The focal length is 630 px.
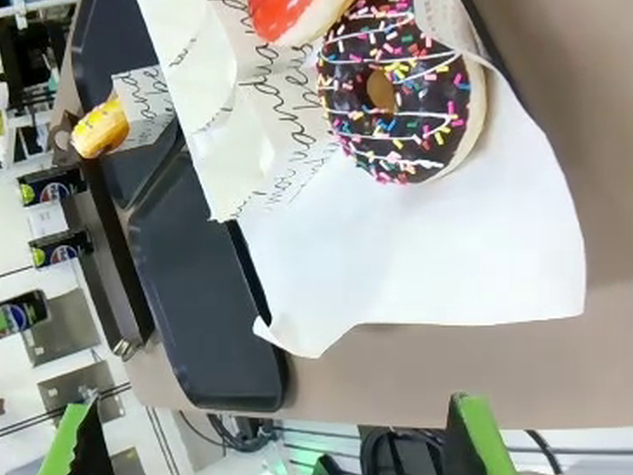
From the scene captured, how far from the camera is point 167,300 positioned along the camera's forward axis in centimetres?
80.2

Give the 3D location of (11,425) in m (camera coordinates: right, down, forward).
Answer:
(-1.630, 1.024, 3.017)

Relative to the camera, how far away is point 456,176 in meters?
0.294

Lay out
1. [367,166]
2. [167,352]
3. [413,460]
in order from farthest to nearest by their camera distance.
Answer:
[167,352], [413,460], [367,166]

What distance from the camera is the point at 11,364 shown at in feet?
10.179

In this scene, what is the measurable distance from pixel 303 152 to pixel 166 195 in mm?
372

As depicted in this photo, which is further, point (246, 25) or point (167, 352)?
point (167, 352)

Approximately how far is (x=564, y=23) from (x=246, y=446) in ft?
3.165

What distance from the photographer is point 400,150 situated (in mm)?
286

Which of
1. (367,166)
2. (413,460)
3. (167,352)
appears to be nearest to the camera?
(367,166)

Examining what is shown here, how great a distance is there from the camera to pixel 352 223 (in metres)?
0.385

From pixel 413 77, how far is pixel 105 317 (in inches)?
39.05

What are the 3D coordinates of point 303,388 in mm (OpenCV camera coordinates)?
(-10, 133, 543)

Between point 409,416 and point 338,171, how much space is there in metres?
0.174

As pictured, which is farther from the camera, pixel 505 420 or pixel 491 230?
pixel 505 420

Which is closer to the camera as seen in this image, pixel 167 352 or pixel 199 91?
pixel 199 91

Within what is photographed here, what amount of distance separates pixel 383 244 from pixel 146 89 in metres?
0.366

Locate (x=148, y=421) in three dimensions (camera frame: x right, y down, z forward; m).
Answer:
(-0.958, 1.071, 3.447)

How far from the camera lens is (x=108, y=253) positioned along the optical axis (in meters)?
0.989

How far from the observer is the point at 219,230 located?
0.606 m

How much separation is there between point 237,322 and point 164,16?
31.1 cm

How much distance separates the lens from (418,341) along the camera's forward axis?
0.393 m

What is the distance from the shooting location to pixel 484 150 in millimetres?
277
